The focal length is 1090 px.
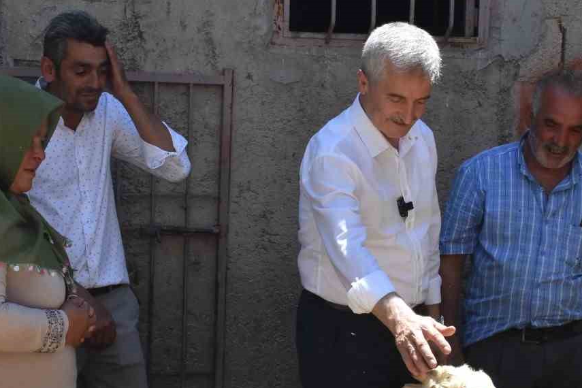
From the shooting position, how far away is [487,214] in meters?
4.63

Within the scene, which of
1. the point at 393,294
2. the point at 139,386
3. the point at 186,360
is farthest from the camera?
the point at 186,360

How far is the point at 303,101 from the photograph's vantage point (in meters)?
5.32

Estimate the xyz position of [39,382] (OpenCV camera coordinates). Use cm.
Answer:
(-88, 66, 379)

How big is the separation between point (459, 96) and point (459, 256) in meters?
1.08

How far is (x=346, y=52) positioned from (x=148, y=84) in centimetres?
99

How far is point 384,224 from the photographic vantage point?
416cm

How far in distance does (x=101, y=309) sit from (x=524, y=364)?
1.78 m

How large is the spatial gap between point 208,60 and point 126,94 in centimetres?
72

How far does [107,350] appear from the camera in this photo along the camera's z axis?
175 inches

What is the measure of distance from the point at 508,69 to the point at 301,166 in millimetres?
1704

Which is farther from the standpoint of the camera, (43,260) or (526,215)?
(526,215)

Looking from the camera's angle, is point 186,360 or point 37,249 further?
point 186,360

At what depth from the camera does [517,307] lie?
4567mm

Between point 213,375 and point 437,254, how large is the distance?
4.95ft

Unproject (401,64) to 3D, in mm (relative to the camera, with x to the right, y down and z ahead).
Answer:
(400, -470, 3942)

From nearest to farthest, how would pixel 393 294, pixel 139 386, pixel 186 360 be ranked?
pixel 393 294
pixel 139 386
pixel 186 360

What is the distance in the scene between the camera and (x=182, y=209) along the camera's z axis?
17.3 feet

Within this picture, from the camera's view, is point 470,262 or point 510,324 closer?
point 510,324

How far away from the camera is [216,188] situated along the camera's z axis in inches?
208

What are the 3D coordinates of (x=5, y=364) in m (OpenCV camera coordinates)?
(-0.98, 0.58, 3.73)

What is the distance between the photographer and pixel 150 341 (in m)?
5.26

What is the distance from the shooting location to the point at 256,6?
5.24m
